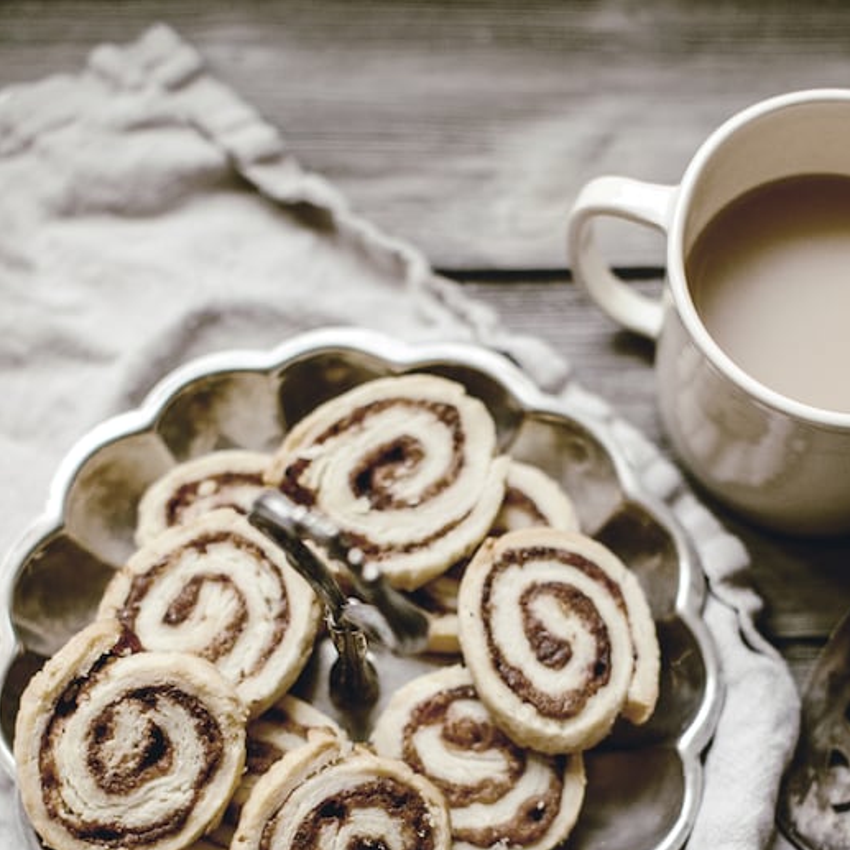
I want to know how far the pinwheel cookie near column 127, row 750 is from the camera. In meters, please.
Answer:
0.622 m
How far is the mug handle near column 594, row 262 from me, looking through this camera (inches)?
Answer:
26.1 in
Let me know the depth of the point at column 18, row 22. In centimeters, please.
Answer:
71.7 cm
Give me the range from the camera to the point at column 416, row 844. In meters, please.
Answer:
0.629 m
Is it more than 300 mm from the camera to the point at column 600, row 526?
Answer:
yes
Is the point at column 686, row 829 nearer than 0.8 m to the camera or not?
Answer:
yes
